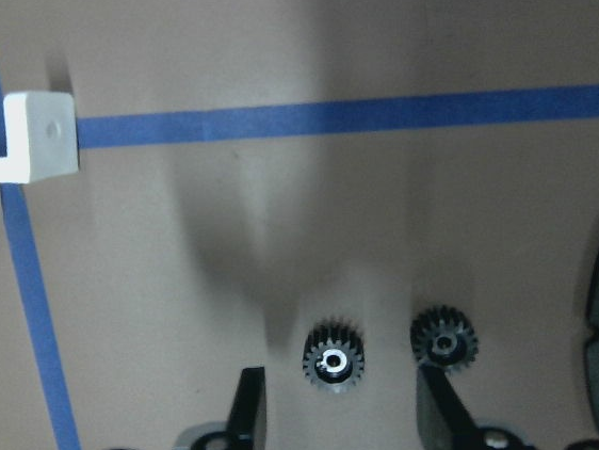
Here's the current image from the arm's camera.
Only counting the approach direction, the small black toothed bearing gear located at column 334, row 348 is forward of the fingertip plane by 24 mm.
